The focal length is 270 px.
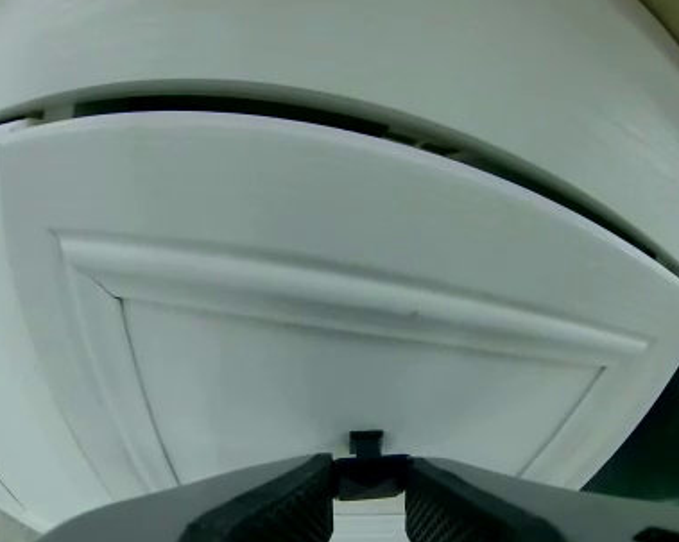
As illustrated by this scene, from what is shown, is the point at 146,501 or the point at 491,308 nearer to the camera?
the point at 146,501

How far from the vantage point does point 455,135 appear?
75 millimetres

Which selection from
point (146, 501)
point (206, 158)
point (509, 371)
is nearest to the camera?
point (146, 501)

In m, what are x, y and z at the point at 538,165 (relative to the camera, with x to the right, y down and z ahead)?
(0.063, -0.037, 0.074)

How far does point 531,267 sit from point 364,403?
8.7 centimetres

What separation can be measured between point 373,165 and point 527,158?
49mm

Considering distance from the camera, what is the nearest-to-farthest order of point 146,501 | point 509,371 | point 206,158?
point 146,501
point 206,158
point 509,371

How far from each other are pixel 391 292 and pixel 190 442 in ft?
0.411

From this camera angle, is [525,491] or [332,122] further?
[332,122]

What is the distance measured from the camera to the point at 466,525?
0.046 m

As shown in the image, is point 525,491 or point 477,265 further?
point 477,265

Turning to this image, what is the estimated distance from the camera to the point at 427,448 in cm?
11.0

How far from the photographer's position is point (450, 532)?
5.1 cm

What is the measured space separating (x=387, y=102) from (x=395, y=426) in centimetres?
12.3

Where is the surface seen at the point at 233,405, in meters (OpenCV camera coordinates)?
(-0.048, 0.057, 0.106)

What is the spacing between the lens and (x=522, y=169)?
0.078 metres

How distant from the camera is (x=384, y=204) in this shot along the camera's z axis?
0.081m

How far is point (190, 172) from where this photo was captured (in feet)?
0.250

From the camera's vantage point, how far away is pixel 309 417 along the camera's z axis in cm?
10.6

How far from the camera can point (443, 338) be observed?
94mm

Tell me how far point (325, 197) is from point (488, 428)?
0.128m

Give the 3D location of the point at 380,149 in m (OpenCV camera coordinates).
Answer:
(0.011, -0.035, 0.076)

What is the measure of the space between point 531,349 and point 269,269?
0.354 ft
